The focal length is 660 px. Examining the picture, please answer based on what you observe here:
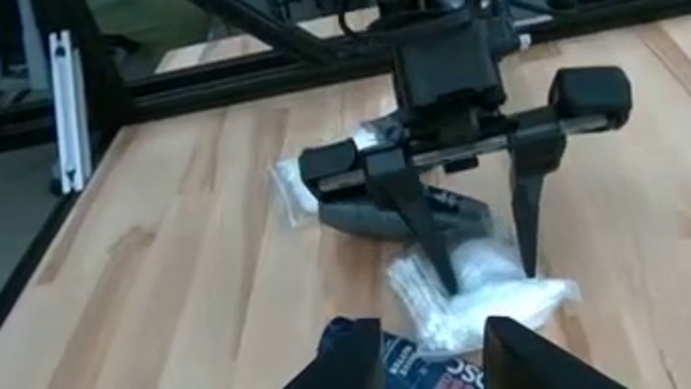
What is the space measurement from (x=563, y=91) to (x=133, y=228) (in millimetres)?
347

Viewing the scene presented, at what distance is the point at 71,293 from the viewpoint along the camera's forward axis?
481mm

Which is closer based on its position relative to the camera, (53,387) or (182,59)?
(53,387)

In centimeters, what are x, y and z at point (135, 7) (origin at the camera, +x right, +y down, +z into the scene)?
(-59.0, -52.7, 193.4)

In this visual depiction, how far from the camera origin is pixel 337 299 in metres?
0.408

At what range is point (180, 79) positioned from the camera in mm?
710

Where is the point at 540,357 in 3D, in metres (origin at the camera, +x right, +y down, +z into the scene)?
(0.027, 0.022, 0.086)

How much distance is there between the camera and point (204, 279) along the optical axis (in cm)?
45.6

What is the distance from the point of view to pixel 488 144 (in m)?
0.366

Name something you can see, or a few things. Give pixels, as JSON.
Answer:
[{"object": "clear packet", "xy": [486, 287]}]

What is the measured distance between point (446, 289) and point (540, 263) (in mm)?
73

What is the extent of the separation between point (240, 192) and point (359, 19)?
0.317 meters

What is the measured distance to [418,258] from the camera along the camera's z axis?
38.2 centimetres

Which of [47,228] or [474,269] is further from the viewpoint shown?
[47,228]

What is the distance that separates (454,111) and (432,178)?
0.135m

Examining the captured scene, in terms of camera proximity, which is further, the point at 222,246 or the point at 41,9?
the point at 41,9

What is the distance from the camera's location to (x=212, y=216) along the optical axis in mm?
518

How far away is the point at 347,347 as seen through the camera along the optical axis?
0.302ft
